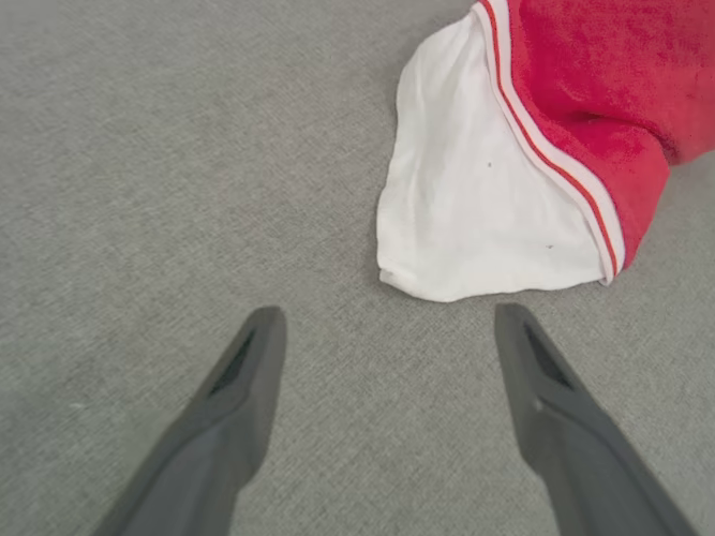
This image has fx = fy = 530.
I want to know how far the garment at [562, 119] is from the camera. It's 10.6 in away.
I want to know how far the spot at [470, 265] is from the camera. It's 9.4 in away.
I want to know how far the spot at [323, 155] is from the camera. It's 10.0 in away.
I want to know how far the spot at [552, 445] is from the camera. It's 3.1 in away.
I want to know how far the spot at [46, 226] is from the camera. It's 8.2 in away.
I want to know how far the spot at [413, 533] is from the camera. It's 7.8 in away.
